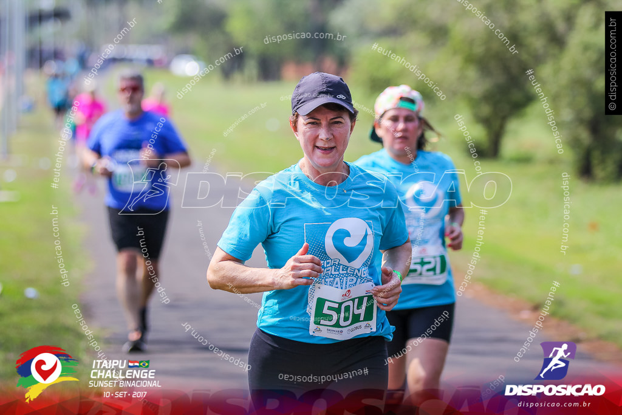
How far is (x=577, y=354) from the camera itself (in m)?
12.8

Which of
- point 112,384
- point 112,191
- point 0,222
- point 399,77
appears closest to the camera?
point 112,384

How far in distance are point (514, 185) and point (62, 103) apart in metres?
22.5

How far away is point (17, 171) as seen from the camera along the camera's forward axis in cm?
3509

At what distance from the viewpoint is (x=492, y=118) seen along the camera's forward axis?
36.5 m

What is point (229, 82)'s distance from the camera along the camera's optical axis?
171 feet

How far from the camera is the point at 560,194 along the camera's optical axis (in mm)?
28875

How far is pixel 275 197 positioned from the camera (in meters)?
6.09

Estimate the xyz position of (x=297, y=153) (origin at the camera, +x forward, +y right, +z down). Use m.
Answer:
(27.09, -0.24, -0.96)

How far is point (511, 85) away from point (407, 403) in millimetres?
26880

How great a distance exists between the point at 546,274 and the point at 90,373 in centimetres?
917

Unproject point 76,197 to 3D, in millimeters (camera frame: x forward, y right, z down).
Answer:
(29891, -4585, -190)

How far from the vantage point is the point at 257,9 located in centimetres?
4878

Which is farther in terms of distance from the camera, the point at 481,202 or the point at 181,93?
the point at 481,202

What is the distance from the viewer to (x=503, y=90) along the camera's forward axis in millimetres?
34844

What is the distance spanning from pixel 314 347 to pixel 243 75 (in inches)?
1645

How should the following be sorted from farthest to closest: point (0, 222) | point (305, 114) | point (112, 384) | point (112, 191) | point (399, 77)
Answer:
point (399, 77) → point (0, 222) → point (112, 191) → point (112, 384) → point (305, 114)

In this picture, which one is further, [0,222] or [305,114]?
[0,222]

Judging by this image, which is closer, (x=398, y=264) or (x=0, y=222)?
(x=398, y=264)

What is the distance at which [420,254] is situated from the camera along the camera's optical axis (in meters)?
8.69

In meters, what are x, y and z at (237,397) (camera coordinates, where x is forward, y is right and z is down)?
(8.53, -0.41, 1.06)

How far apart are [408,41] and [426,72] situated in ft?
19.0

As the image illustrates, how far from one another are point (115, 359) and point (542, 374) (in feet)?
11.8
